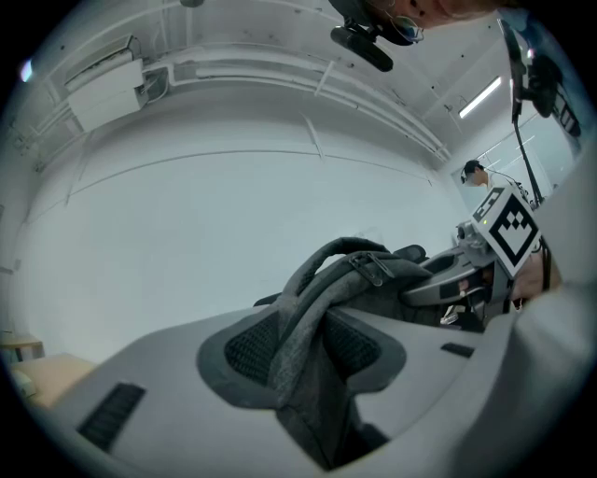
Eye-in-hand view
Compute the depth of the spot at [400, 136] in camera coordinates. A rough figure will do. It's 2030 millimeters away.
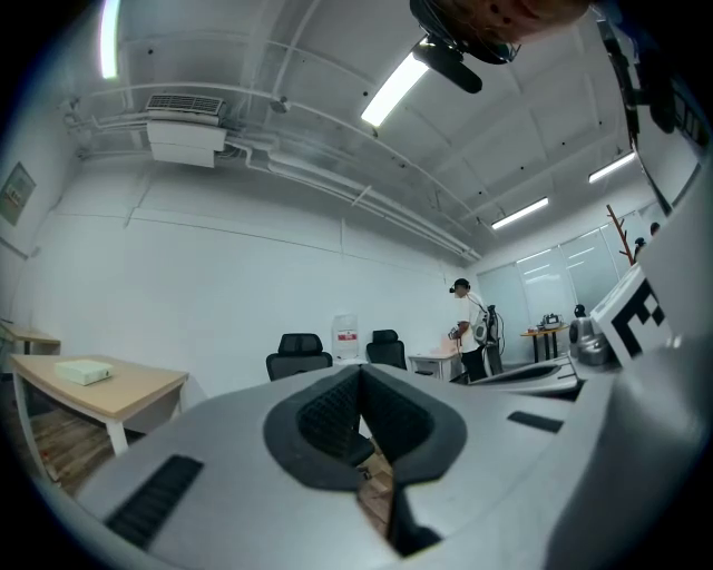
Compute the depth of the spot at [438, 245] in camera coordinates. A rough figure will do. It's 3485 millimeters away.
